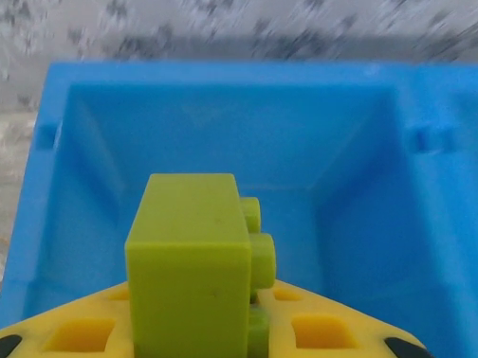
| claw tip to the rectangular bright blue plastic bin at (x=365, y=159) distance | 0.115 m |
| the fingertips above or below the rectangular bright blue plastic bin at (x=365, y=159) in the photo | below |
